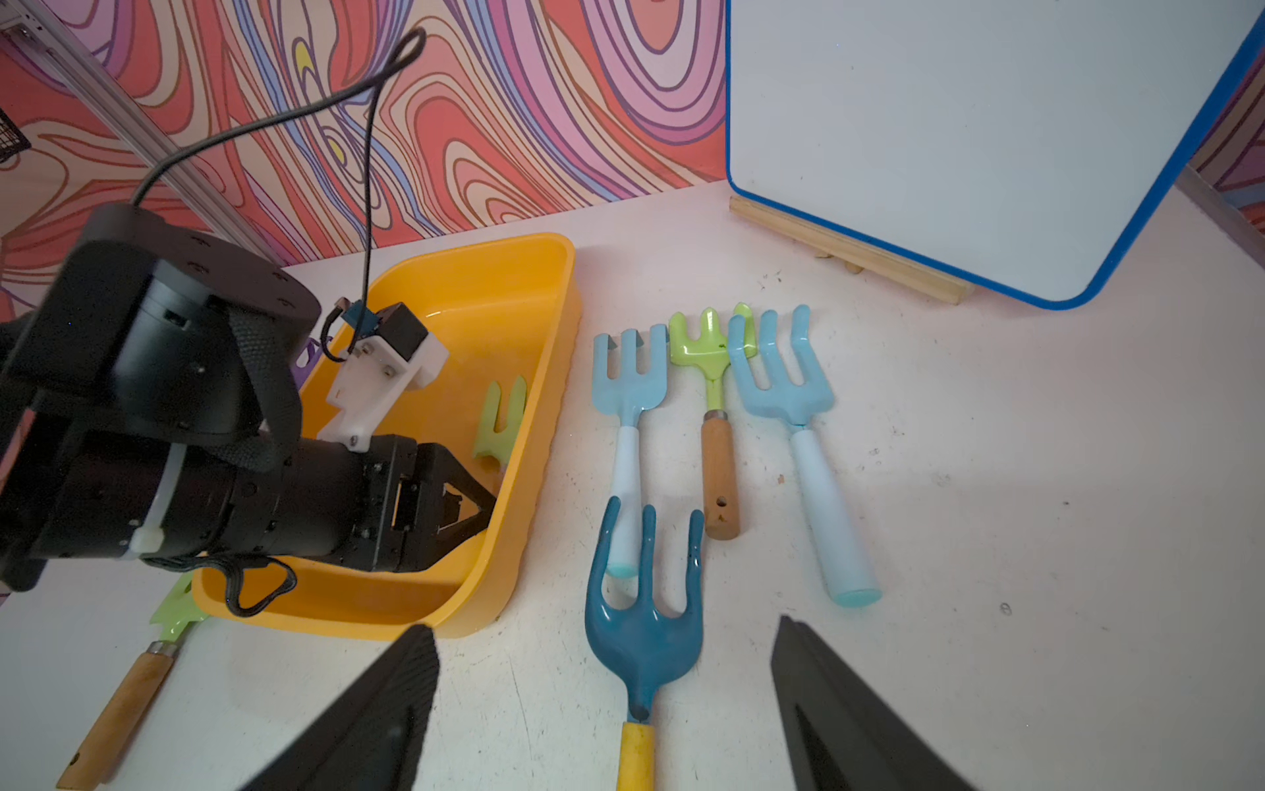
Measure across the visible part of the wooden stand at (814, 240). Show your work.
Physical size ≈ 21.9 cm
Edge pixels: (730, 209), (964, 297)
Apparent size = √((964 − 730)² + (297 − 209)²) = 250 px
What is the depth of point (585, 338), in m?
0.450
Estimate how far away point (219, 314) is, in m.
0.164
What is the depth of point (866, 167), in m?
0.329
